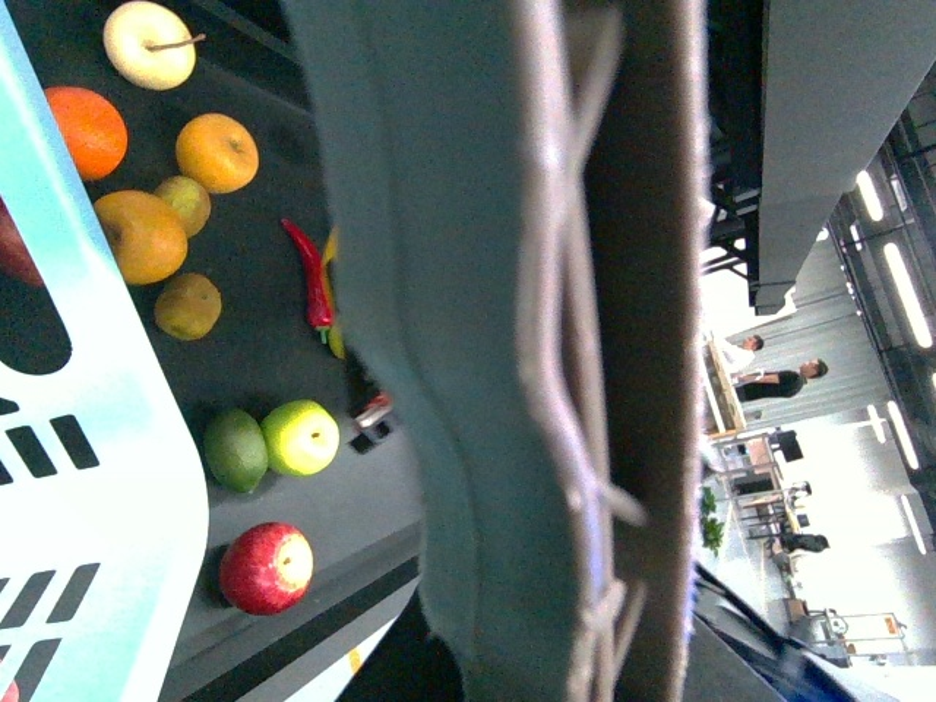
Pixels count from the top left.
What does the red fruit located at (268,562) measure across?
about 7.8 centimeters

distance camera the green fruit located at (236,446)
about 52.5 centimeters

